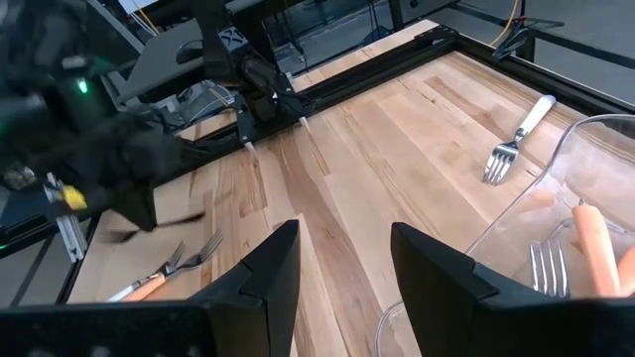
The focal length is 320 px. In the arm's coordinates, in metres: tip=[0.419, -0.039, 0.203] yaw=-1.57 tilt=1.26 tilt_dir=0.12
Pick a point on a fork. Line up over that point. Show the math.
Fork: pixel (503, 155)
Going straight down, the gripper lands: below the picture
Error right in the picture ≈ 0.143 m
Error up in the picture ≈ 0.232 m
Picture right, in the arm's axes = (cos(yaw), sin(yaw)) = (cos(-1.57), sin(-1.57)) = (0.001, -1.000)
Picture up, in the arm's axes = (-sin(yaw), cos(yaw)) = (1.000, 0.001)
Move = error right × picture right + error up × picture up = 0.143 × (0.001, -1.000) + 0.232 × (1.000, 0.001) = (0.232, -0.143) m
Goal = tip + move = (0.419, -0.039) + (0.232, -0.143) = (0.651, -0.182) m
Length of the move = √(0.232² + (-0.143)²) = 0.273 m
Lined up before the move (within 0.02 m)? 0.273 ≥ 0.02, so no
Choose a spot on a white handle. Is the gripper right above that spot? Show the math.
White handle: pixel (546, 103)
Going straight down, the gripper lands: below the picture
Error right in the picture ≈ 0.224 m
Error up in the picture ≈ 0.305 m
Picture right, in the arm's axes = (cos(yaw), sin(yaw)) = (cos(-1.57), sin(-1.57)) = (0.001, -1.000)
Picture up, in the arm's axes = (-sin(yaw), cos(yaw)) = (1.000, 0.001)
Move = error right × picture right + error up × picture up = 0.224 × (0.001, -1.000) + 0.305 × (1.000, 0.001) = (0.305, -0.224) m
Goal = tip + move = (0.419, -0.039) + (0.305, -0.224) = (0.724, -0.263) m
Length of the move = √(0.305² + (-0.224)²) = 0.378 m
Lined up (within 0.02 m)? 0.378 ≥ 0.02, so no
